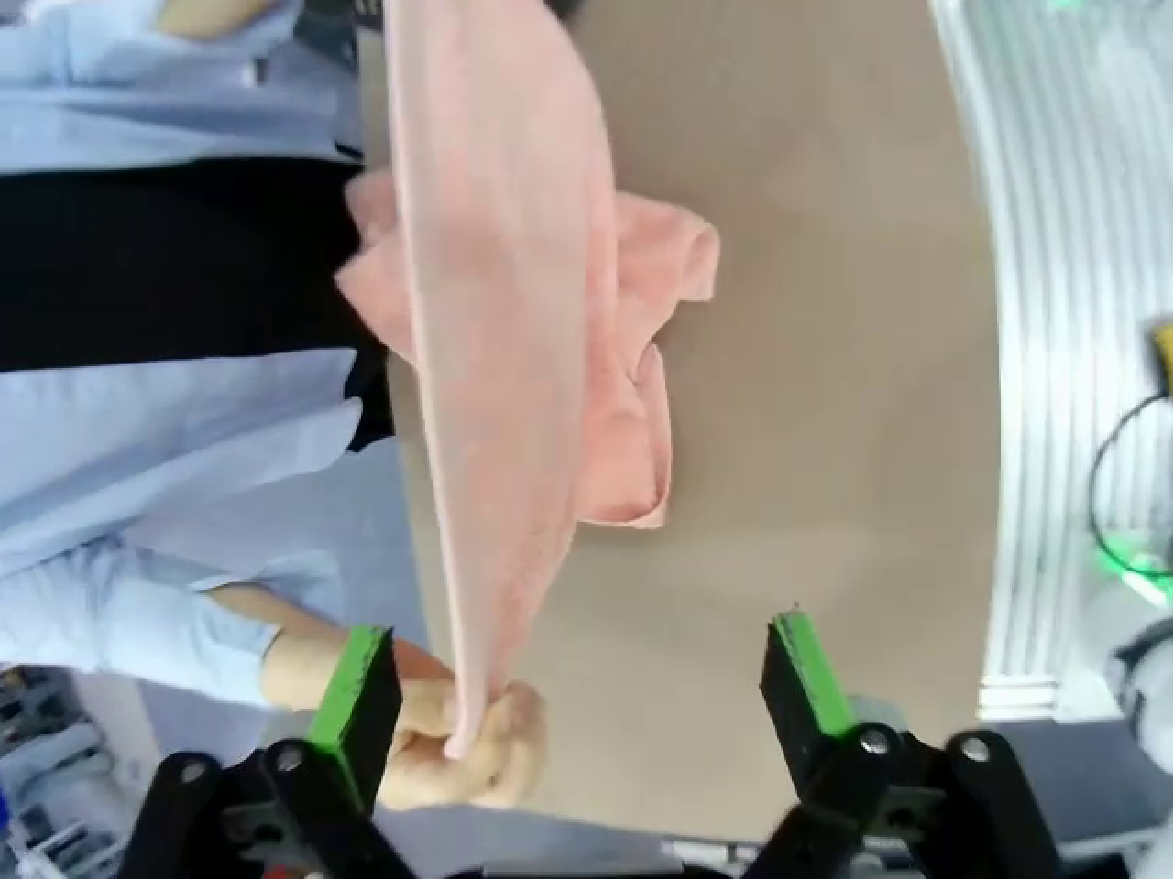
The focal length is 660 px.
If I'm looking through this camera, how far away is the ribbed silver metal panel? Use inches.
20.1 inches.

